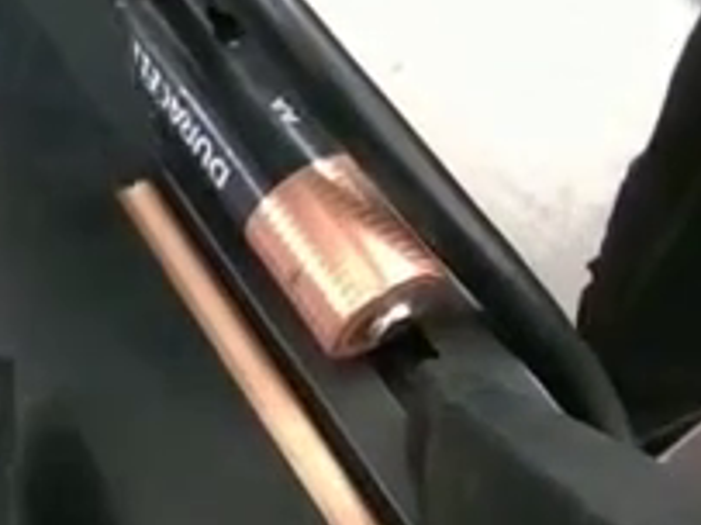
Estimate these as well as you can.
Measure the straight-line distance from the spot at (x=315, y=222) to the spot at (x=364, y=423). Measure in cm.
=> approx. 2.1 centimeters
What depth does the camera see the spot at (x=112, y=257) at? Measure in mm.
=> approx. 143 millimeters
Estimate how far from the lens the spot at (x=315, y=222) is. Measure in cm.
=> approx. 11.4 centimeters
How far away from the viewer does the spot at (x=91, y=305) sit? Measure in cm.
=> approx. 14.0 centimeters
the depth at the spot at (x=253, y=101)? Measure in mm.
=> approx. 118 millimeters
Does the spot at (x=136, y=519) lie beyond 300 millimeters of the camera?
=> no
